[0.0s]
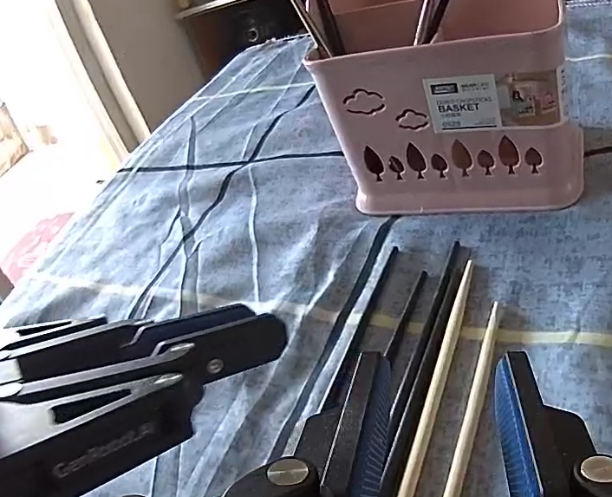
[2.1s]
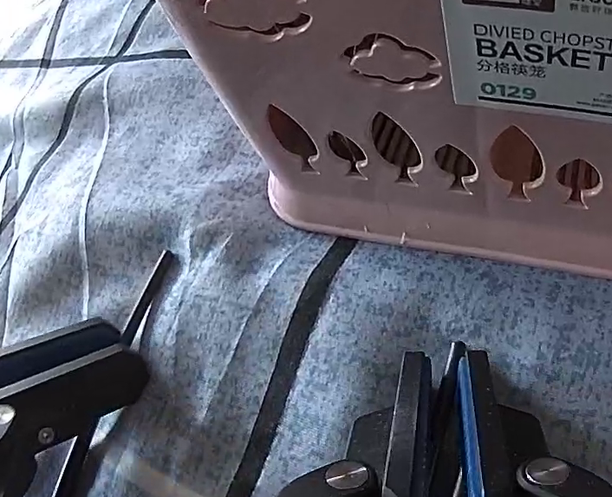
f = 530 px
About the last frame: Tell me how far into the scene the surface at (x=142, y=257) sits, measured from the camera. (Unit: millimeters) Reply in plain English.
It's roughly 176 mm from the lens.
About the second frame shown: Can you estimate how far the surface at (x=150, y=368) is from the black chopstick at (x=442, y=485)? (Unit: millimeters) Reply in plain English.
About 90 mm, straight-line.
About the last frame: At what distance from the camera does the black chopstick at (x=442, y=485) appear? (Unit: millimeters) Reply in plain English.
The black chopstick at (x=442, y=485) sits about 111 mm away.
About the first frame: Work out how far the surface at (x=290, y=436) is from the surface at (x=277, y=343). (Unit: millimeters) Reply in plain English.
Around 56 mm.
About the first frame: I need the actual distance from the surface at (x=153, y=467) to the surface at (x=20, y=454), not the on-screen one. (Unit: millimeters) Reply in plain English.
Approximately 157 mm.
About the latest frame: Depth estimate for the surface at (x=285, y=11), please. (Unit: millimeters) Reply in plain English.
Roughly 93 mm from the viewpoint.
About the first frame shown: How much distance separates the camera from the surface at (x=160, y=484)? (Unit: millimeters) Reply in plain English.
It's roughly 246 mm from the lens.
